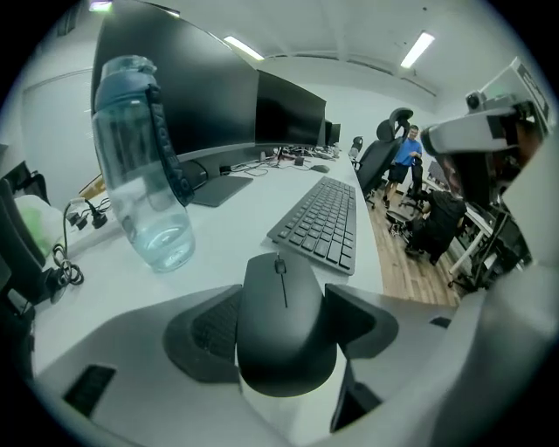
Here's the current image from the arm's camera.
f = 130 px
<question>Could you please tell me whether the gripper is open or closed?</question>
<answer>Closed around a mouse.</answer>
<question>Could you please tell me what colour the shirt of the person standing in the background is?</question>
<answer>The standing person's shirt is blue.</answer>
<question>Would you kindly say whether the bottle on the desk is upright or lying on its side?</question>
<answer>The bottle is standing upright.</answer>
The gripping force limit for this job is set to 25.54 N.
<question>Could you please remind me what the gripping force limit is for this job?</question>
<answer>The gripping force limit is 25.54 N.</answer>
<question>Between the spot at pixel (301,257) and the spot seen at (230,233), which is further from where the shot was taken? Reply in plain English.</question>
<answer>That's the spot seen at (230,233).</answer>
<question>Under 20 cm from the camera, the mouse seen at (284,300)? True or false?</question>
<answer>True.</answer>
